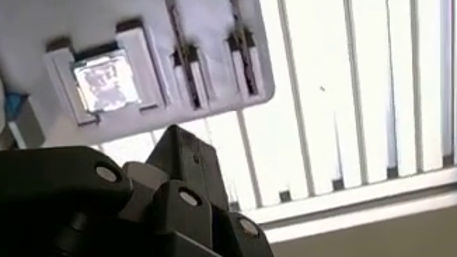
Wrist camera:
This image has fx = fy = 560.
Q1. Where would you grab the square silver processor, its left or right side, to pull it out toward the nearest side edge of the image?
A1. Left

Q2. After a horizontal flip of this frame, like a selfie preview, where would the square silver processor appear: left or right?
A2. Right

